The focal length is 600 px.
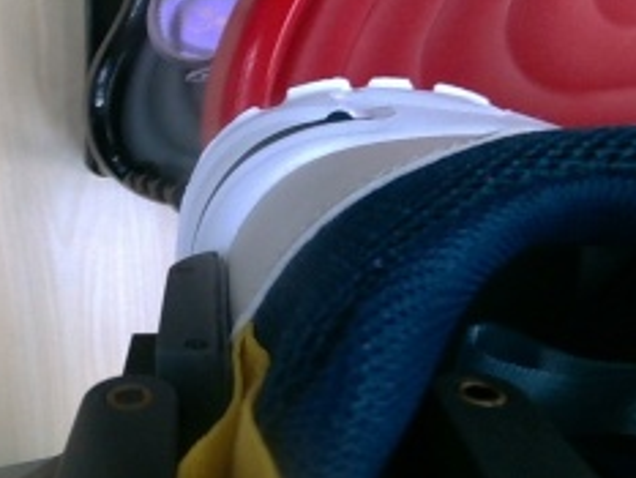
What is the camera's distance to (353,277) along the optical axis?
0.236ft

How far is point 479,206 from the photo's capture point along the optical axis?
0.075 m

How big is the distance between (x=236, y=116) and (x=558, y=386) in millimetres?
118

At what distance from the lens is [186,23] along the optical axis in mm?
348

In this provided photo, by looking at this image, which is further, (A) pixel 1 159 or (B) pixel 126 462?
(A) pixel 1 159

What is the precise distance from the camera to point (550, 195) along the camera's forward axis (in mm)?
76

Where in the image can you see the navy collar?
(509, 255)

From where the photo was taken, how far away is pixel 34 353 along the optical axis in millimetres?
461

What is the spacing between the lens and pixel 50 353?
46.8cm

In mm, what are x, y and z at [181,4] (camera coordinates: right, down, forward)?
(-80, -138, 345)

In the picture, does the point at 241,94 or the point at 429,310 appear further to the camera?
the point at 241,94

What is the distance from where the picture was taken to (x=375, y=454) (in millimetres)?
68

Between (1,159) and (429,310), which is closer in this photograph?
(429,310)

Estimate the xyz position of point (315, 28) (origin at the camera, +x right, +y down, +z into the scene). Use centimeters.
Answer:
(-0.2, -6.3, 18.5)

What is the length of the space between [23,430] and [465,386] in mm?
497

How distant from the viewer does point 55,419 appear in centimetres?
48.2

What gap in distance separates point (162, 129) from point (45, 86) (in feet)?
0.396

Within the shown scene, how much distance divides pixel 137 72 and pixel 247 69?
21.6 cm
